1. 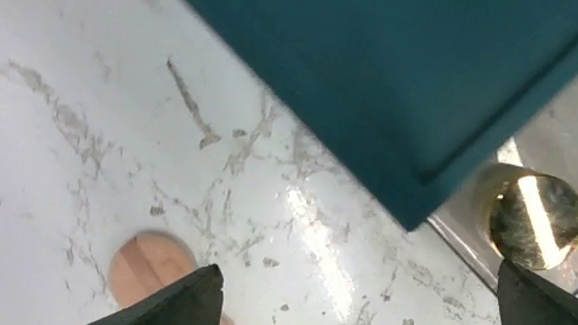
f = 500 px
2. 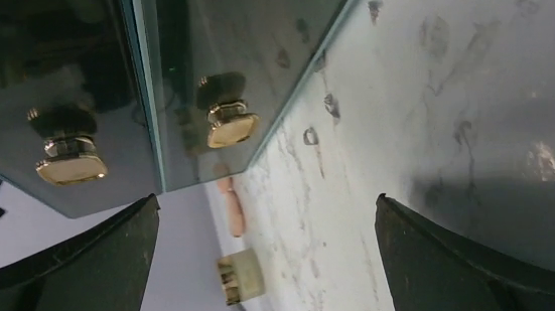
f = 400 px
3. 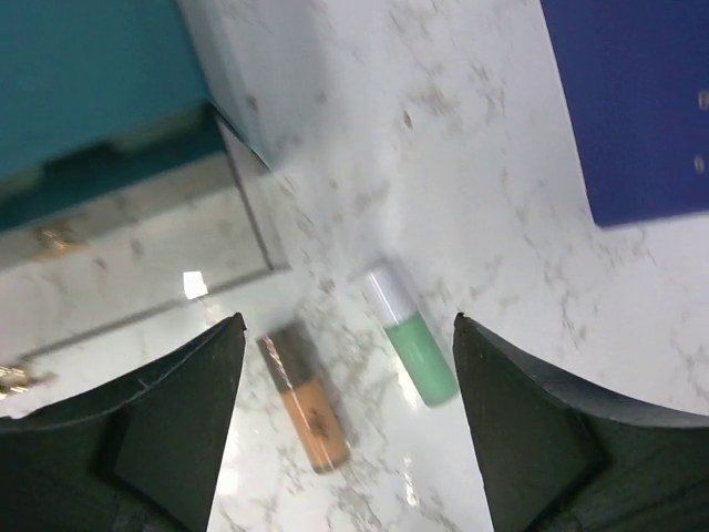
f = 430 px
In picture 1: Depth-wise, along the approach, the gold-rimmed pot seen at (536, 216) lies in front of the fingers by 9.4 centimetres.
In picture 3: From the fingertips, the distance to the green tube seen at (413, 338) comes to 18.9 centimetres.
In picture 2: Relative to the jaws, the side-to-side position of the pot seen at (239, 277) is 3.4 centimetres left.
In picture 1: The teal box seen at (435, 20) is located 8.7 centimetres from the end effector's fingertips.
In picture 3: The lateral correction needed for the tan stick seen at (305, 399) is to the left.
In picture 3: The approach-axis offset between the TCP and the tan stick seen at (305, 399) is 5.6 centimetres.
